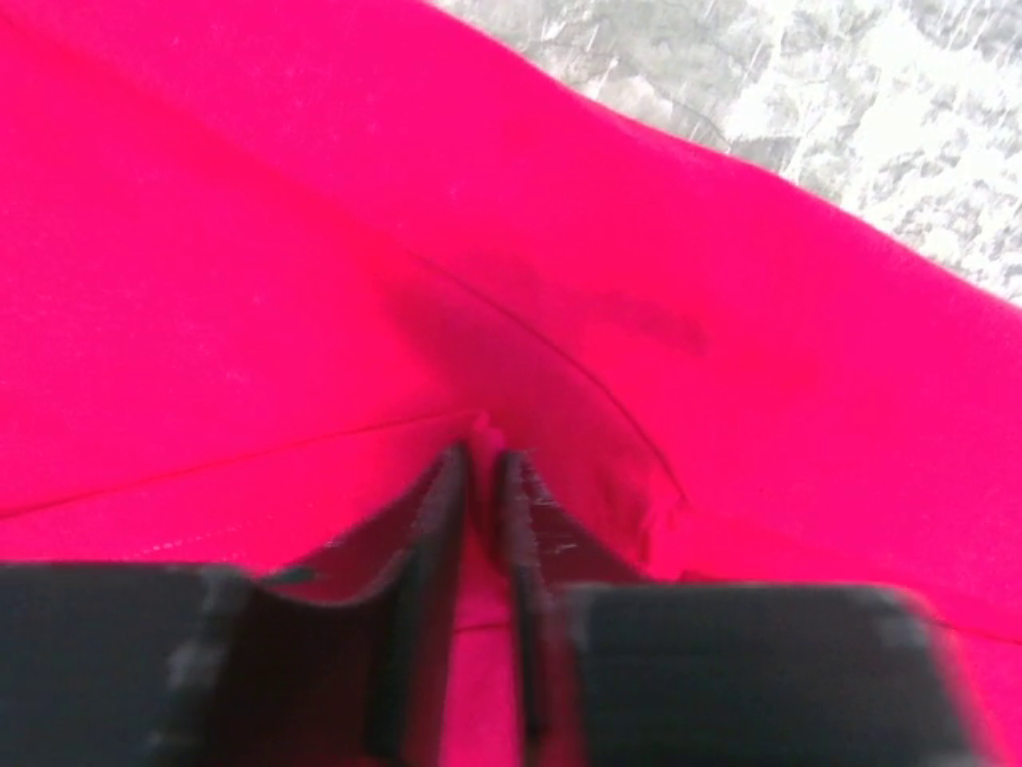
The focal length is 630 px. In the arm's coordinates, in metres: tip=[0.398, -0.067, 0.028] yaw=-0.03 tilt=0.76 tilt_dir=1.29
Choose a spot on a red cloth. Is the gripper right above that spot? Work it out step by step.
Red cloth: pixel (313, 238)
Going straight down, the gripper lands at: (477, 452)
Offset right in the picture ~ -0.039 m
Offset up in the picture ~ 0.052 m
Picture right, in the arm's axes = (cos(yaw), sin(yaw)) = (cos(-0.03), sin(-0.03)) = (1.000, -0.030)
Picture up, in the arm's axes = (-sin(yaw), cos(yaw)) = (0.030, 1.000)
Move = offset right * picture right + offset up * picture up = -0.039 * (1.000, -0.030) + 0.052 * (0.030, 1.000) = (-0.037, 0.053) m
Goal = tip + move = (0.398, -0.067) + (-0.037, 0.053) = (0.361, -0.014) m
Length of the move = sqrt((-0.037)**2 + 0.053**2) = 0.065 m
Lined up (within 0.02 m)? 0.065 >= 0.02, so no
